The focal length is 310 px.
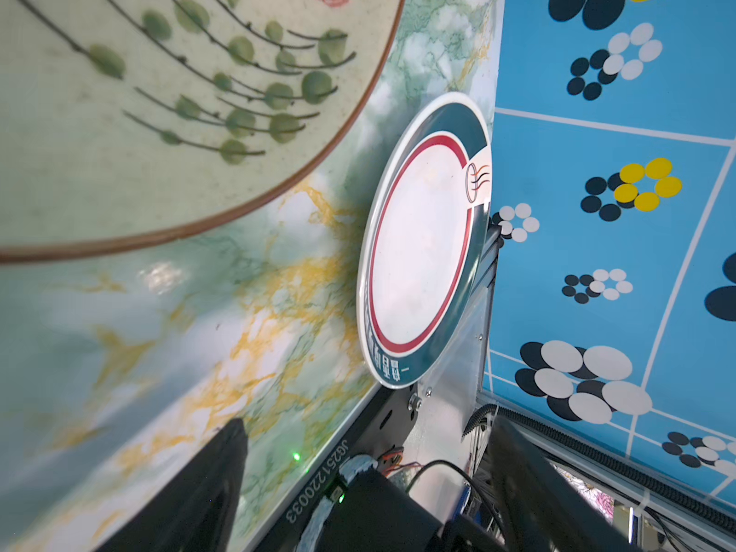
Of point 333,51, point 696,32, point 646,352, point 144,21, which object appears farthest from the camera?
point 646,352

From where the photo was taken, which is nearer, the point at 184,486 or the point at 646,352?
the point at 184,486

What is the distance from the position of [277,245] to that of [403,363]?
13.3 cm

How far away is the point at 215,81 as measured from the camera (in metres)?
0.083

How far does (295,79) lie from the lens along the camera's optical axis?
0.097 m

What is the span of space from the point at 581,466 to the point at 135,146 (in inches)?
22.30

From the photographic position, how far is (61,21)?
59mm

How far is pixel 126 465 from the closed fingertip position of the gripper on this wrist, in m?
0.073

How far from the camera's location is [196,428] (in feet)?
0.372

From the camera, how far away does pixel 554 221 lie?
1.131 ft

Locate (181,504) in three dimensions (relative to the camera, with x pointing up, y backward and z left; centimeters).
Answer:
(-4.3, -6.6, 3.8)

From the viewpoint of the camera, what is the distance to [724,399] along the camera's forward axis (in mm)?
328

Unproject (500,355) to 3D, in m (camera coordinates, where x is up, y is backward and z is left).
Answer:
(-0.111, -0.476, -0.201)

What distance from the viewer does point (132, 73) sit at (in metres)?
0.069

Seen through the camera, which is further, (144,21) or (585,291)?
(585,291)

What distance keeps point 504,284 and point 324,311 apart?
1.095ft

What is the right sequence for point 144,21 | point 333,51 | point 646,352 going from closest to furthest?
1. point 144,21
2. point 333,51
3. point 646,352

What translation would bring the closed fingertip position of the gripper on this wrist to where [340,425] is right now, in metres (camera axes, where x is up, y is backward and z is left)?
(-0.041, -0.100, 0.015)

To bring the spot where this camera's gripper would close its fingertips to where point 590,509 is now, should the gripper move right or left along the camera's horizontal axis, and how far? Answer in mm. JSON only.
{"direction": "right", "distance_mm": 46}

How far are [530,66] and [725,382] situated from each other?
0.359m

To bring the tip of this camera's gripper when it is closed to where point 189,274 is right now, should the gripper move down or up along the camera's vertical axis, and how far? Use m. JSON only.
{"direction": "up", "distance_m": 0.046}

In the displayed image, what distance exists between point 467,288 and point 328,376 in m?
0.165

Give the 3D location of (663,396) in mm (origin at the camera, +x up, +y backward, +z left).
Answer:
(-129, -363, -337)

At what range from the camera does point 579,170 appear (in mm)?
309

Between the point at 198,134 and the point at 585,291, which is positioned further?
the point at 585,291

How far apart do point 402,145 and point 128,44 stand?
10.1cm

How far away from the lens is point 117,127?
0.232 feet
